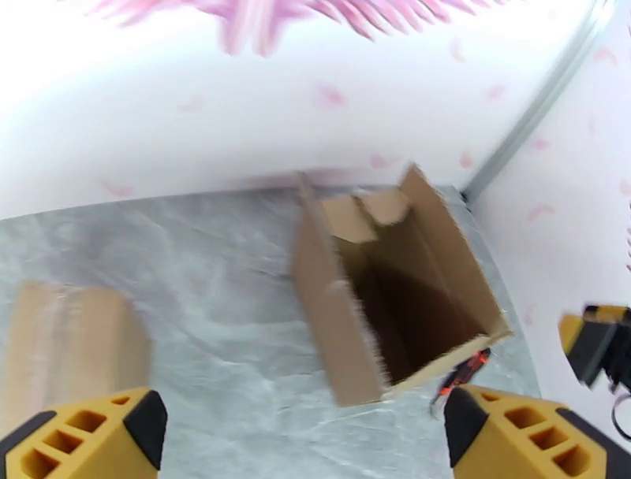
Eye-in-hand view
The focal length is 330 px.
Input: what's the side-to-side gap from the fingers to the cardboard at (395, 293)
Give it in centimeters. Just the number. Count left as positive.
Output: -13
Input: How far forward until the jaws are level with the cardboard at (395, 293)? Give it in centimeters. Just the number.
Output: 33
